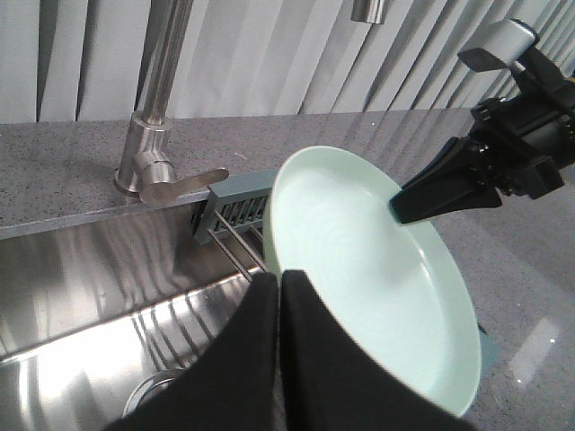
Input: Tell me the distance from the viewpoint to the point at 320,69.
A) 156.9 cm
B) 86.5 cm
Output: B
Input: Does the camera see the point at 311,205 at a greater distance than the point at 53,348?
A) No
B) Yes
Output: A
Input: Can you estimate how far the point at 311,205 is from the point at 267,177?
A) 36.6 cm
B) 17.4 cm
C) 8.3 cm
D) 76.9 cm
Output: A
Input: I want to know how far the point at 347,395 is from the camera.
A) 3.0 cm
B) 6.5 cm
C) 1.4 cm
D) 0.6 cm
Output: B
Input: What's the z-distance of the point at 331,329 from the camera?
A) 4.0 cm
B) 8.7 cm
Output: B
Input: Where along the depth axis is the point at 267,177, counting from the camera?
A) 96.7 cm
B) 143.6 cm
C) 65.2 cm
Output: C
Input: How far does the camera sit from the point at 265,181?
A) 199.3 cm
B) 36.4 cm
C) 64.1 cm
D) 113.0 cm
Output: C
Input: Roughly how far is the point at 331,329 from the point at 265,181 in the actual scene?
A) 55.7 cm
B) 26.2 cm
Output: A
